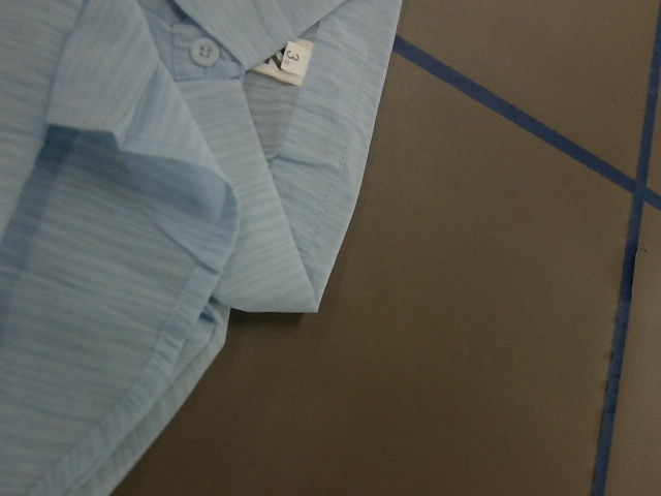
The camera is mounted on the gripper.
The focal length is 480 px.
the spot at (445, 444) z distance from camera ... 226mm
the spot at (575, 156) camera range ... 293mm
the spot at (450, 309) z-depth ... 239mm
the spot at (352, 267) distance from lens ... 223mm
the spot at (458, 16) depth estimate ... 272mm
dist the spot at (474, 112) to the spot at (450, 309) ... 112mm
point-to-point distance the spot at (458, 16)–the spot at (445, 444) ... 231mm
